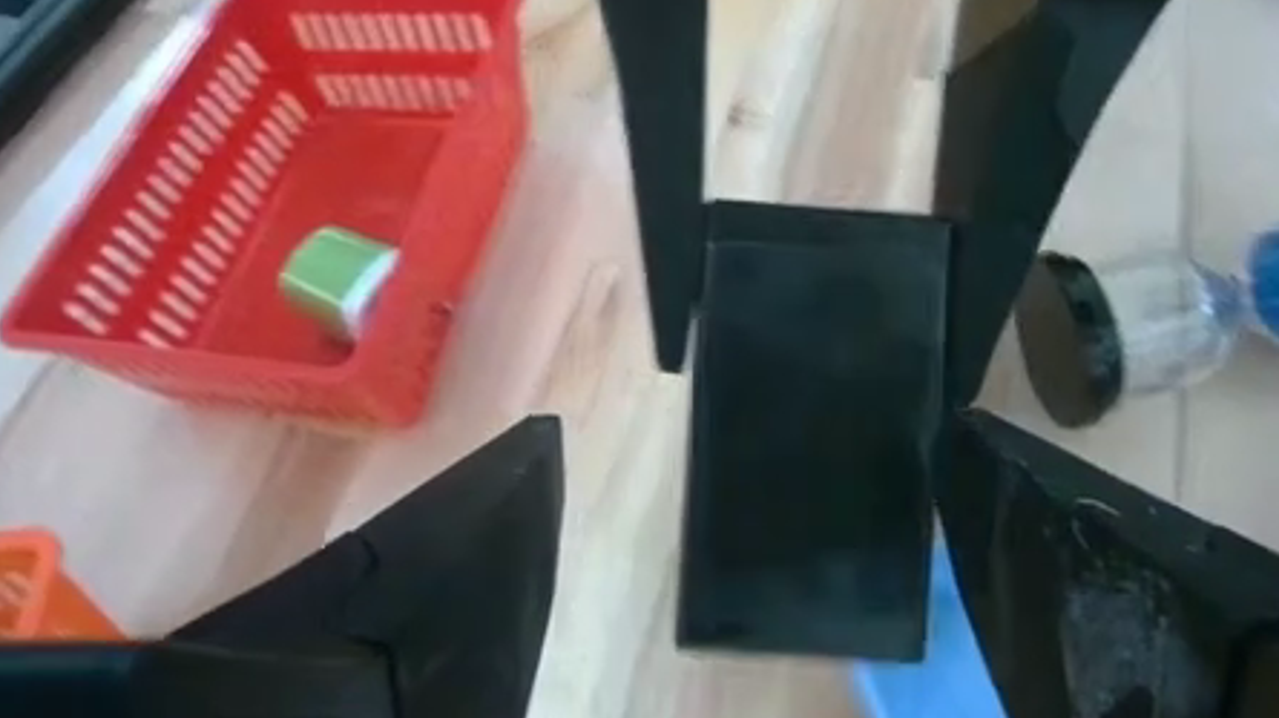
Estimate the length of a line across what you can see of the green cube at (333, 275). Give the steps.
Actual size ≈ 2.7 cm
Edge pixels: (314, 314), (354, 235)
Apparent size = √((354 - 314)² + (314 - 235)²) = 89 px
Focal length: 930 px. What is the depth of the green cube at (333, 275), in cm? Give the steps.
Distance from the camera = focal length · actual size / apparent size = 930 · 2.7 / 89 = 28.2 cm
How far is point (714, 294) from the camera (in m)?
0.124
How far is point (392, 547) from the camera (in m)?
0.070
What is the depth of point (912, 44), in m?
0.339
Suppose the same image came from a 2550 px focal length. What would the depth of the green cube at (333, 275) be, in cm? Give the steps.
Distance from the camera = focal length · actual size / apparent size = 2550 · 2.7 / 89 = 77.4 cm
